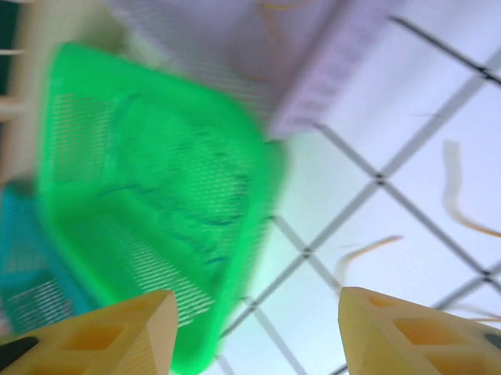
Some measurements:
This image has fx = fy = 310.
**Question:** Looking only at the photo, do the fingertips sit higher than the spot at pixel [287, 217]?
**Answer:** No

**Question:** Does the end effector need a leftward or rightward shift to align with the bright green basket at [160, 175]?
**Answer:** Left

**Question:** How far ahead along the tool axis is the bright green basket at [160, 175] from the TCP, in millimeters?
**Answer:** 321 mm

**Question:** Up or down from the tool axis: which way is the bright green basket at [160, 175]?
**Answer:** Down

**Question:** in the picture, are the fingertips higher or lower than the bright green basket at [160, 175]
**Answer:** Lower

